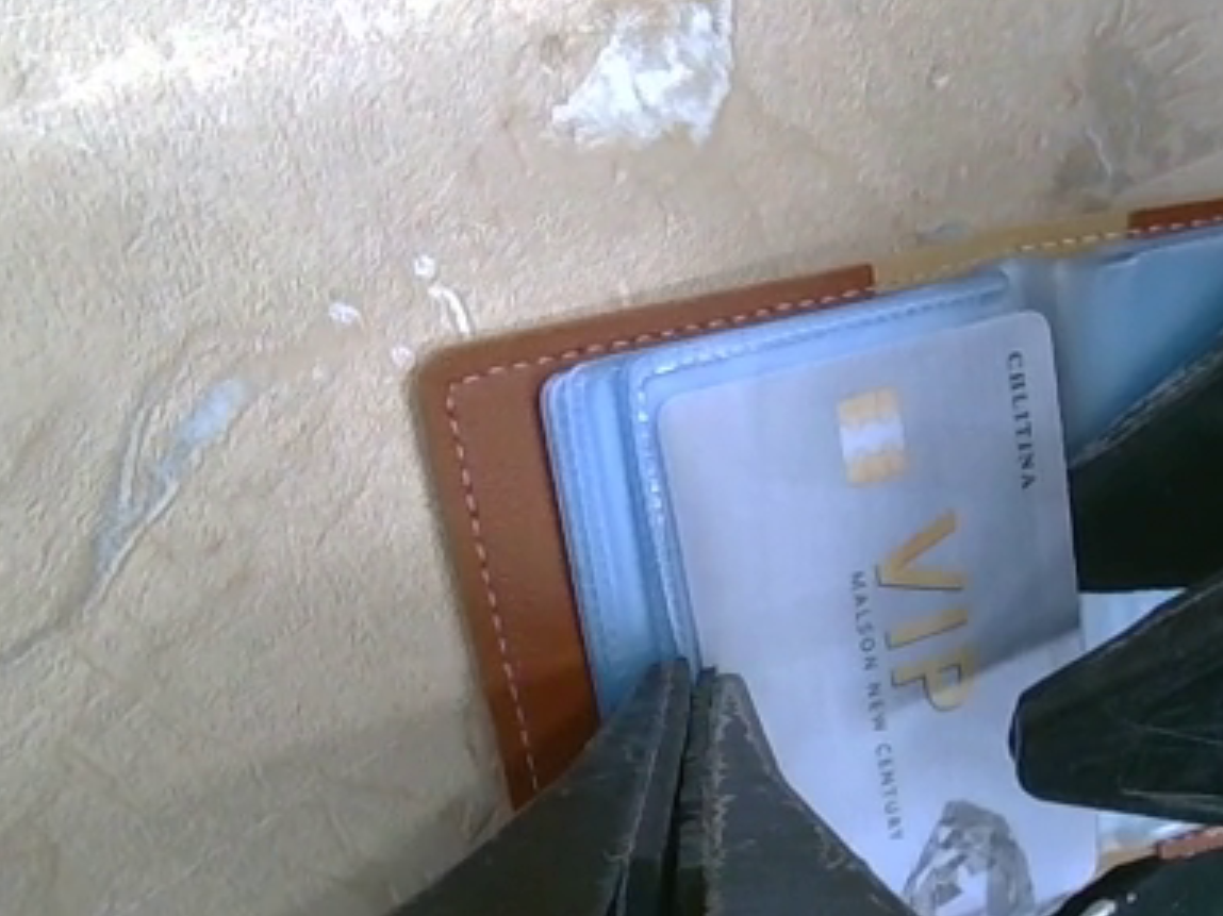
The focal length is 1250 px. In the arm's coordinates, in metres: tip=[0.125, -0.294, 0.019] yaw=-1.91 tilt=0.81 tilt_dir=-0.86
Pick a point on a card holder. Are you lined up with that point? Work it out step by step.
Card holder: at (499, 553)
Where the gripper would land if lowered straight down: (658, 677)
Offset right in the image ≈ -0.020 m
Offset up in the image ≈ 0.017 m
Image right, in the arm's axes = (cos(yaw), sin(yaw)) = (cos(-1.91), sin(-1.91)) = (-0.333, -0.943)
Image up, in the arm's axes = (-sin(yaw), cos(yaw)) = (0.943, -0.333)
Move = offset right · image right + offset up · image up = -0.020 · (-0.333, -0.943) + 0.017 · (0.943, -0.333) = (0.023, 0.013) m
New position = tip + move = (0.125, -0.294) + (0.023, 0.013) = (0.148, -0.281) m
Distance to move = √(0.023² + 0.013²) = 0.026 m
Lined up (within 0.02 m)? 0.026 ≥ 0.02, so no
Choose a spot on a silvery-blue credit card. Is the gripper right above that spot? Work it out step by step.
Silvery-blue credit card: at (882, 563)
Where the gripper would land if lowered straight down: (658, 677)
Offset right in the image ≈ 0.025 m
Offset up in the image ≈ 0.014 m
Image right, in the arm's axes = (cos(yaw), sin(yaw)) = (cos(-1.91), sin(-1.91)) = (-0.333, -0.943)
Image up, in the arm's axes = (-sin(yaw), cos(yaw)) = (0.943, -0.333)
Move = offset right · image right + offset up · image up = 0.025 · (-0.333, -0.943) + 0.014 · (0.943, -0.333) = (0.005, -0.028) m
New position = tip + move = (0.125, -0.294) + (0.005, -0.028) = (0.130, -0.322) m
Distance to move = √(0.005² + (-0.028)²) = 0.028 m
Lined up (within 0.02 m)? 0.028 ≥ 0.02, so no
